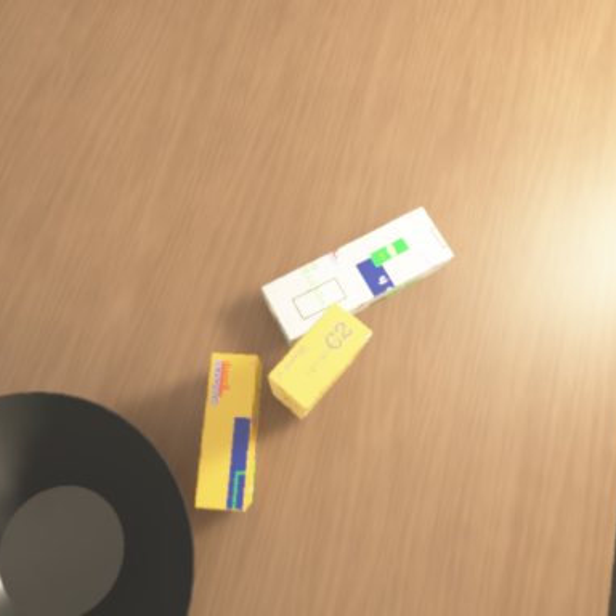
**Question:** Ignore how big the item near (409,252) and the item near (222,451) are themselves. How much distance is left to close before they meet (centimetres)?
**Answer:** 3cm

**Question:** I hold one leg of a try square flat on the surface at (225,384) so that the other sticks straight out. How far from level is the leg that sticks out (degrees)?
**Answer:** 90°

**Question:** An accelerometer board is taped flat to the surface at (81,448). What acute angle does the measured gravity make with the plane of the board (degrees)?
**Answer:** 45°

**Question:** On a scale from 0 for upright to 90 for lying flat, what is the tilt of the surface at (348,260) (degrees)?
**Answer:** 90°

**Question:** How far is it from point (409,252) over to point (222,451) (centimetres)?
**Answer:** 20cm

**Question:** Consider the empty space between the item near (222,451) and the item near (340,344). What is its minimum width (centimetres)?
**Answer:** 1cm

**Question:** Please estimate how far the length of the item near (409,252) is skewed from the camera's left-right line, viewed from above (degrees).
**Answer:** 28°

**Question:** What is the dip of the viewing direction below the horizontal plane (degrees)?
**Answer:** 75°

